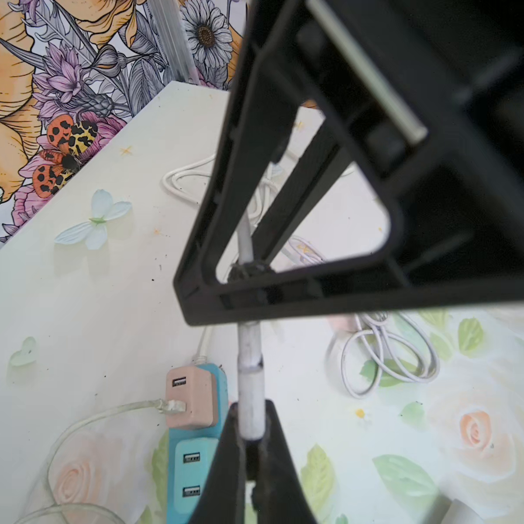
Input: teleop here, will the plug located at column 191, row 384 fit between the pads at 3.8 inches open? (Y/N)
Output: Y
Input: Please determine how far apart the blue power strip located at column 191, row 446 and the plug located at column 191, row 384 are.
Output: 1.6 inches
